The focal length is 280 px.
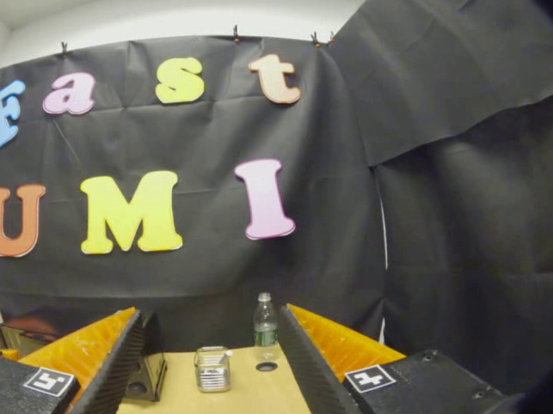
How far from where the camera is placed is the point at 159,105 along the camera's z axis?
90.6cm

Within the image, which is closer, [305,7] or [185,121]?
[185,121]

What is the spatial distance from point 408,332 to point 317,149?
0.830 meters

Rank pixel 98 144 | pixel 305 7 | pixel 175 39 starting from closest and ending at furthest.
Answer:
pixel 98 144 → pixel 175 39 → pixel 305 7

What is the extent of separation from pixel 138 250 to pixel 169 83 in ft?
2.409

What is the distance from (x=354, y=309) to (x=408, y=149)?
2.135ft

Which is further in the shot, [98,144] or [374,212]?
[374,212]

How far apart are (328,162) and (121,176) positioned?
751mm

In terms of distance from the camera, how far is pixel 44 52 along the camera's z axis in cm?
79.5

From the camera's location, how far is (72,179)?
0.760m

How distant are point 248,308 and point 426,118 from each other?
890mm

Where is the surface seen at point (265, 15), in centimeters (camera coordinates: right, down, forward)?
(2.7, -117.8, 117.1)

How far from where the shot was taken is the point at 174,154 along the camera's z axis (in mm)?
902

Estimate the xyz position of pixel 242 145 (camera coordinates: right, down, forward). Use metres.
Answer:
(-0.117, -0.250, 0.960)

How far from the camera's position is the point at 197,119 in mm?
935

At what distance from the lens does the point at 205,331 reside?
2.653 feet

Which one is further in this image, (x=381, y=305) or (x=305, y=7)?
(x=305, y=7)

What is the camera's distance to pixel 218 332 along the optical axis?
0.820 metres

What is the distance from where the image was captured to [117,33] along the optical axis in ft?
3.077

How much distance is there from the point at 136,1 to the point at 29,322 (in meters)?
1.856

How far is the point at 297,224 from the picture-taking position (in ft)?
3.136

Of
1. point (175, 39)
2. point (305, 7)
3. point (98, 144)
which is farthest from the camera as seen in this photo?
point (305, 7)

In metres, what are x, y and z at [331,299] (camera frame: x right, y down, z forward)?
(0.213, 0.369, 0.931)
